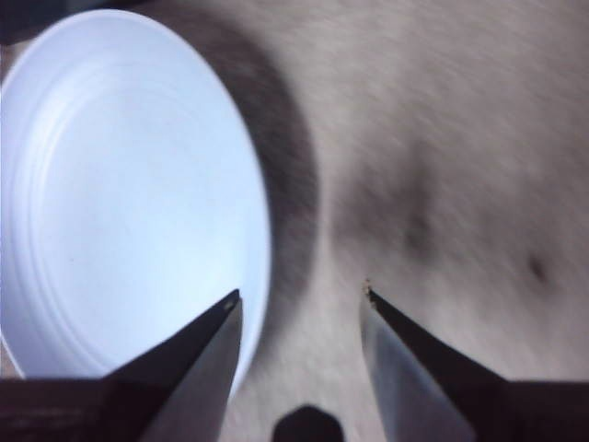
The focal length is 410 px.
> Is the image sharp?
No, it's rather blurry
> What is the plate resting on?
A brownish-grey, carpet-like surface
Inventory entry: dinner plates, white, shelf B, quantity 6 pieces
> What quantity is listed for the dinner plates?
6 pieces
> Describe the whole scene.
A pale, round plate lies at the left on a brownish-grey surface with some dark stains or spots. Two dark gripper fingers reach in from the bottom edge, and the rest of the surface is mostly empty.
> distance camera the blue plate at <121, 193>
Measure in centimeters.
21.5 cm
